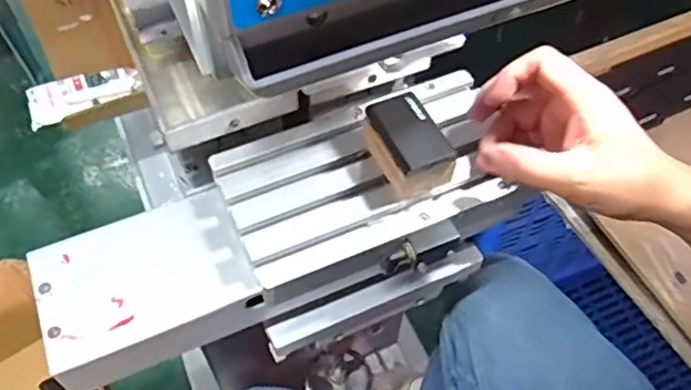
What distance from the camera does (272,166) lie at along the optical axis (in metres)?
0.513

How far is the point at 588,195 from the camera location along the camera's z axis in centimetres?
43.0

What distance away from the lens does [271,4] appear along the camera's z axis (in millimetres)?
224

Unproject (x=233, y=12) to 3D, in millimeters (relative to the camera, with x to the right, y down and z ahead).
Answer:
(-39, -63, 219)

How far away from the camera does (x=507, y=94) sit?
0.459m

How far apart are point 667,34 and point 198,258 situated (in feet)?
2.077

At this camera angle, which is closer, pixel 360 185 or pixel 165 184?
pixel 360 185

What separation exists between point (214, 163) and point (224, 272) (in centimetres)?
9.0

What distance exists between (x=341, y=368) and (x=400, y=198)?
443 mm

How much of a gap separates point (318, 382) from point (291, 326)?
1.399ft

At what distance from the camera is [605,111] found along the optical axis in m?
0.435

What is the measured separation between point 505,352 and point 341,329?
0.181m

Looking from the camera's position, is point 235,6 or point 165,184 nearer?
point 235,6

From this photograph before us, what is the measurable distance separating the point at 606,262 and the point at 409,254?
0.903 ft

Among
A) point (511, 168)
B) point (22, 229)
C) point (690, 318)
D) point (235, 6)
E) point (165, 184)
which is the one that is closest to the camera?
point (235, 6)

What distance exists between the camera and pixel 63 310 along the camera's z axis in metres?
0.459

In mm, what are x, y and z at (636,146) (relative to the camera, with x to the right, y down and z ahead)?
(194, -32, 434)

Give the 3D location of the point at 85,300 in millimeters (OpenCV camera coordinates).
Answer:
(-191, 78, 464)

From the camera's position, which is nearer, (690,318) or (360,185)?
(360,185)

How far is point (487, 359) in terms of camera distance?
63.7cm

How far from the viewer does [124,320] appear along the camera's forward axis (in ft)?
1.485

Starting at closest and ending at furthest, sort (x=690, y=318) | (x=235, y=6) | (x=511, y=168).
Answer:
(x=235, y=6), (x=511, y=168), (x=690, y=318)

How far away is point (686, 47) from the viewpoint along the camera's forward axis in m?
0.785
